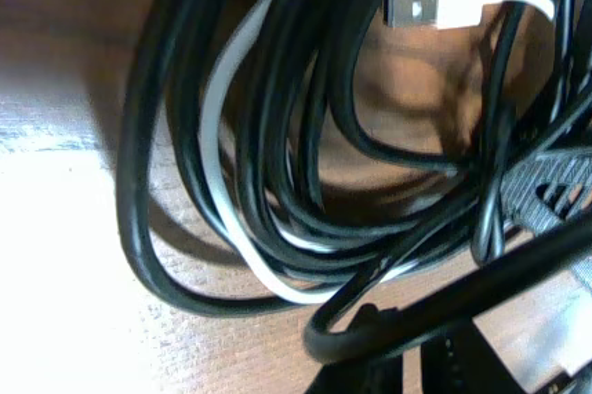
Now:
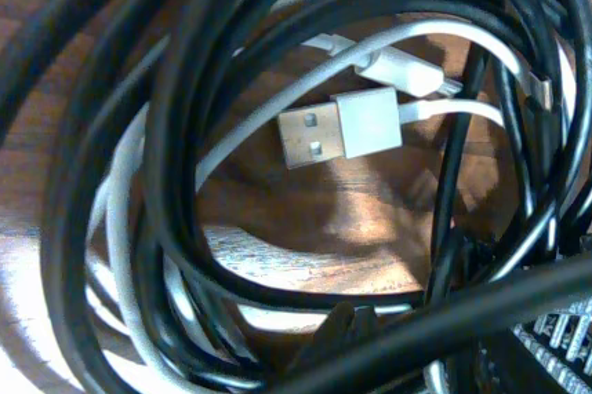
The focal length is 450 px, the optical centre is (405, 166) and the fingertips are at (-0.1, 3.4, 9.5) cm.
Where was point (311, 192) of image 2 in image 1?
[387, 55]
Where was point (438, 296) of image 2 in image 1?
[501, 162]
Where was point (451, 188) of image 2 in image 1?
[502, 69]
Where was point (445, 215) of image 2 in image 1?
[496, 94]
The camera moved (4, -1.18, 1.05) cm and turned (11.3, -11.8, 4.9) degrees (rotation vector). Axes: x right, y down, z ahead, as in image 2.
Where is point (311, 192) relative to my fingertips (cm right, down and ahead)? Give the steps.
Match in image 1: (387, 55)
Lens distortion: small
Corrected for the turn = (387, 55) rotated by (-11.3, 11.8, -4.9) degrees = (474, 143)
Shift in x = 474 - 311 = 163 px
Pixels from centre = 474 - 405 = 69 px
Depth = (focal length · move right - pixels from centre · move ahead) / shift = (450 · 4 - 69 · 1.05) / 163 = (1800 - 72.45) / 163 = 1727.55 / 163 = 10.6 cm
Right of the camera = (x - centre x) · depth / focal length = (311 - 405) · 10.6 / 450 = -2.2 cm
Down from the camera = (y - centre y) · depth / focal length = (192 - 166) · 10.6 / 450 = 0.6 cm
From the fingertips = (right, down, depth) - fingertips = (-2.2, 0.6, 10.6) - (-0.1, 3.4, 9.5) = (-2.1, -2.8, 1.1) cm
Between the fingers? no
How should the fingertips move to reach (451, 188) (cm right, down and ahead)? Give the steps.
Match in image 1: (502, 69)
Lens distortion: small
Corrected for the turn = (502, 69) rotated by (-11.3, 11.8, -4.9) degrees = (596, 144)
Shift in x = 596 - 451 = 145 px
Pixels from centre = 596 - 405 = 191 px
Depth = (focal length · move right - pixels from centre · move ahead) / shift = (450 · 4 - 191 · 1.05) / 145 = (1800 - 200.55) / 145 = 1599.45 / 145 = 11.0 cm
Right of the camera = (x - centre x) · depth / focal length = (451 - 405) · 11.0 / 450 = 1.1 cm
Down from the camera = (y - centre y) · depth / focal length = (188 - 166) · 11.0 / 450 = 0.5 cm
From the fingertips = (right, down, depth) - fingertips = (1.1, 0.5, 11.0) - (-0.1, 3.4, 9.5) = (1.2, -2.9, 1.5) cm
Between the fingers? no
